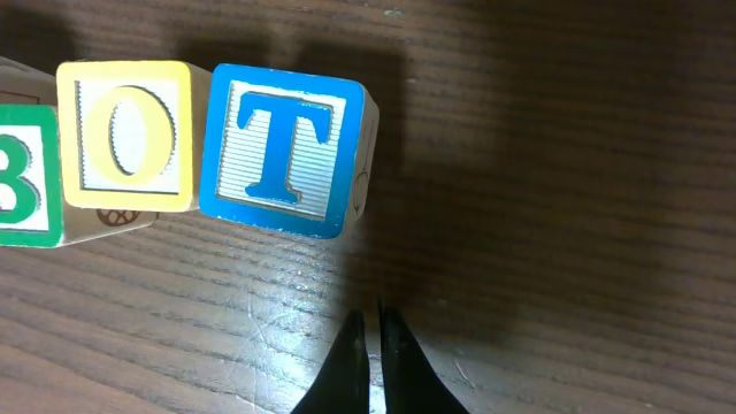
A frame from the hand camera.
Prompt: Which would the camera see as farther away: the spot at pixel <286, 334> or the spot at pixel <132, 189>?
1) the spot at pixel <286, 334> 2) the spot at pixel <132, 189>
Response: 1)

Prompt: Which would the camera see as farther away: the spot at pixel <619, 362> or the spot at pixel <243, 87>?
1) the spot at pixel <619, 362> 2) the spot at pixel <243, 87>
Response: 1)

Prompt: From the camera, how far is the spot at pixel <533, 247>?
1) 191 mm 2) 96 mm 3) 48 mm 4) 379 mm
Response: 2)

Prompt: does the spot at pixel <649, 199> exceed 210 mm in distance from the camera
1) No 2) Yes
Response: 1)

Prompt: What's the z-distance of the spot at pixel <507, 165> from the camera?
1) 373 mm 2) 48 mm 3) 95 mm 4) 188 mm
Response: 3)

Prompt: How far apart are the spot at pixel <649, 199> and the spot at pixel <619, 362> in real space, point to point?
1) 43 mm 2) 10 mm 3) 5 mm 4) 21 mm
Response: 1)

